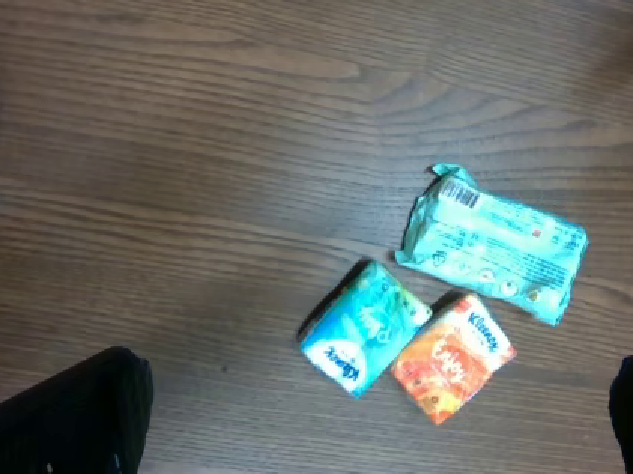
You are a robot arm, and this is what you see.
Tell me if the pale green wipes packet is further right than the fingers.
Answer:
yes
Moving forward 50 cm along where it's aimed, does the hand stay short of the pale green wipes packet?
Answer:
no
